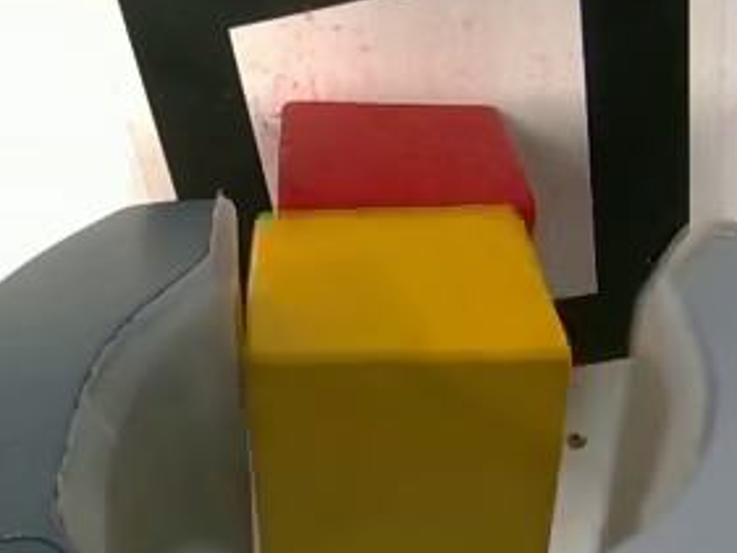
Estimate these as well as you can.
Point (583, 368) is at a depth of 231 millimetres.
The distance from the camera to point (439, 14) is 187 millimetres.
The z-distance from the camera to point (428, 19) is 188 millimetres.
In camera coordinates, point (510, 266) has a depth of 141 millimetres.
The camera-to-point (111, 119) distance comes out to 193 millimetres.
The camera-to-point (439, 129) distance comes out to 186 millimetres.
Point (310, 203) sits 162 millimetres from the camera.
